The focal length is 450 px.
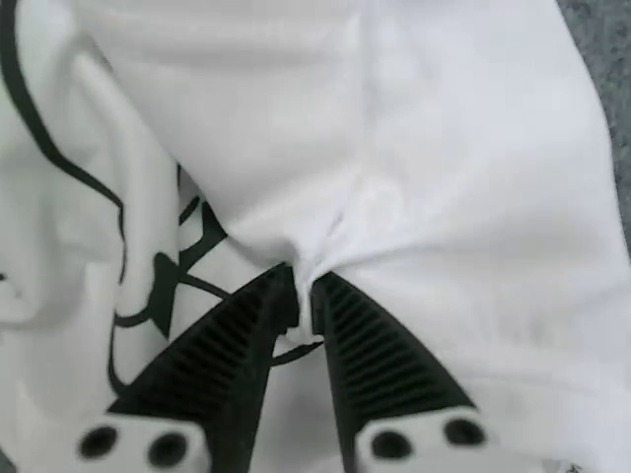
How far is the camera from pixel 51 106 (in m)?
0.116

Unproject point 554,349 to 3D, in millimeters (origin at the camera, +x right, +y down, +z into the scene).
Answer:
(76, 37, 140)

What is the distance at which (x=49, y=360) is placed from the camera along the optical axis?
128mm

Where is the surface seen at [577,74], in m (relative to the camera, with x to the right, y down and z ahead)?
(0.079, -0.046, 0.133)

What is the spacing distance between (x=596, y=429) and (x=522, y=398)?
0.026 metres

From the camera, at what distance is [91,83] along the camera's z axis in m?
0.116

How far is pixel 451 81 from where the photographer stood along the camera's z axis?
0.130 metres

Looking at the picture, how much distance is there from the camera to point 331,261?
0.127m

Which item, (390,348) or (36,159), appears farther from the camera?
(36,159)

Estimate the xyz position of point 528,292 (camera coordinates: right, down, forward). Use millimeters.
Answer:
(67, 19, 139)

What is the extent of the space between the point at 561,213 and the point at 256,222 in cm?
9.0

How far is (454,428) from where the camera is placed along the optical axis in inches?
3.04

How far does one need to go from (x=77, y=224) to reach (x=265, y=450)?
9.1 cm

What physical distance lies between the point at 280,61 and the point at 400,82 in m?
0.035

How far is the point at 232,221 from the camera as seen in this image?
5.00 inches

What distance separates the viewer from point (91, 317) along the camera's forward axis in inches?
5.10

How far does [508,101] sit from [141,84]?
4.06 inches

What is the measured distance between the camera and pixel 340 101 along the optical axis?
0.122m

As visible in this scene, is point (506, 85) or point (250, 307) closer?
point (250, 307)

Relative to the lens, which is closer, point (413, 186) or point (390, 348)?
point (390, 348)

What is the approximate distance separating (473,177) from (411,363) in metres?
0.062
